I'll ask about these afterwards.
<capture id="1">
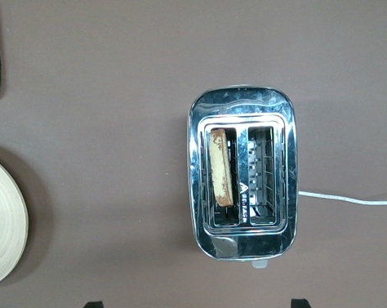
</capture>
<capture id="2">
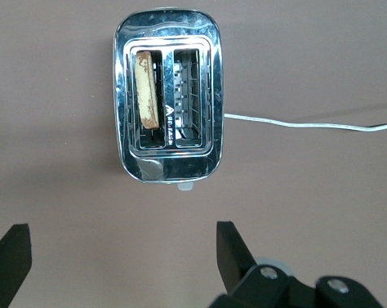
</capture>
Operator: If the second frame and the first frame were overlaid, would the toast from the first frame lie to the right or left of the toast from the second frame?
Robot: right
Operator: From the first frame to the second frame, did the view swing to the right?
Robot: yes
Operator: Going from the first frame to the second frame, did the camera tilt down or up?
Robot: down
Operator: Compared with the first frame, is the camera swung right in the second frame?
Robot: yes
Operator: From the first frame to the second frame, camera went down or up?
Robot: down
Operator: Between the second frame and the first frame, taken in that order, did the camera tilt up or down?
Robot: up
